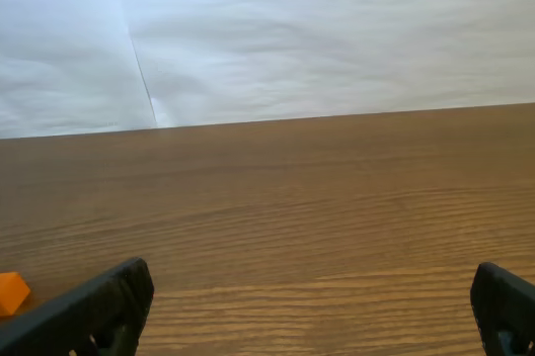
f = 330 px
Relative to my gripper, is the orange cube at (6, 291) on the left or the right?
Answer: left
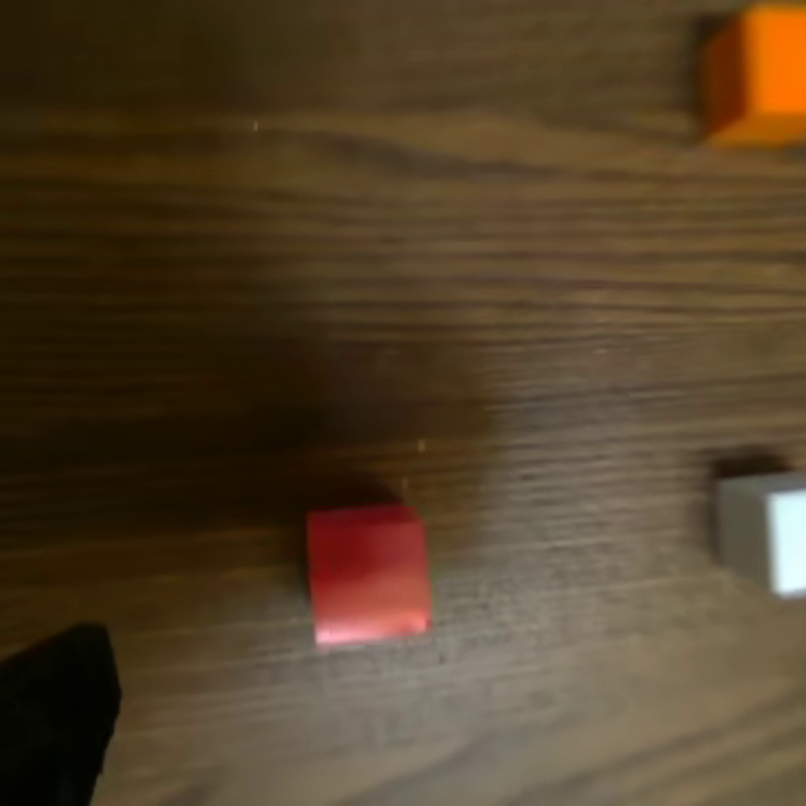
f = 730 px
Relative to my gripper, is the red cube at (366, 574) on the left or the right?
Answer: left
